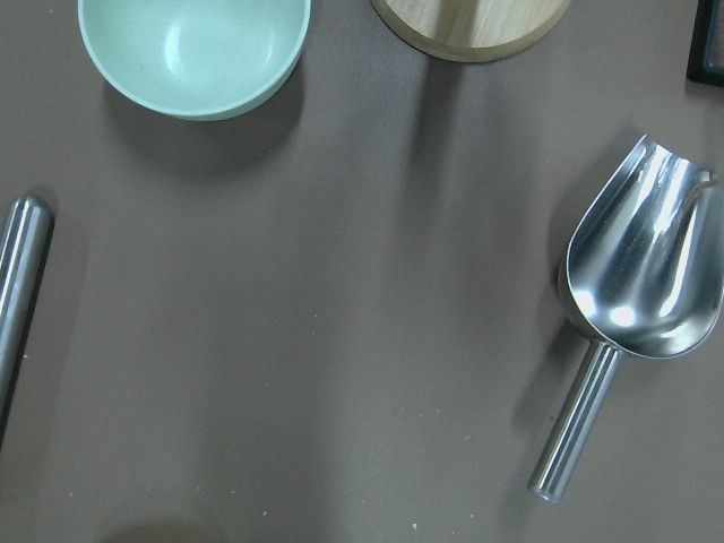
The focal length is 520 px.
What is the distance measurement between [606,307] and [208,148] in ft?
0.905

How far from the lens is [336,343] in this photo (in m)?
0.344

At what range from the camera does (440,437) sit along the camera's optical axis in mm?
340

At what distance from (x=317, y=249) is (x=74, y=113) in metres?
0.189

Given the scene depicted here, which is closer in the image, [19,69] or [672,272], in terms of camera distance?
[672,272]

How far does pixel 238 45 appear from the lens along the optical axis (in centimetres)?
35.0

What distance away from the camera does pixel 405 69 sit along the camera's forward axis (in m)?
0.356

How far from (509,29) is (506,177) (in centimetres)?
9.7

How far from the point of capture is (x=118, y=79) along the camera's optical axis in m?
0.304

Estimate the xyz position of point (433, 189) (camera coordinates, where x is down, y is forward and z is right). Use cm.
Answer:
(-5.4, 35.0, 4.7)

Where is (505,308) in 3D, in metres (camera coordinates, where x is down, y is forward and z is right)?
(0.025, 0.345, 0.093)

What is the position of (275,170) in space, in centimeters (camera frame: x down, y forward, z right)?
(-6.7, 35.1, -5.9)

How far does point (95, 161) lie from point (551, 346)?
32.8cm

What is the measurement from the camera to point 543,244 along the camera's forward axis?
0.348 m

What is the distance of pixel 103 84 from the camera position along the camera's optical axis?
0.355 metres

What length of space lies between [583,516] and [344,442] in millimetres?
161

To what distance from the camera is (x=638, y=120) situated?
1.157 ft

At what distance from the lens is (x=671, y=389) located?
13.44 inches

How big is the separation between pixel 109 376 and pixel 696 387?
385mm
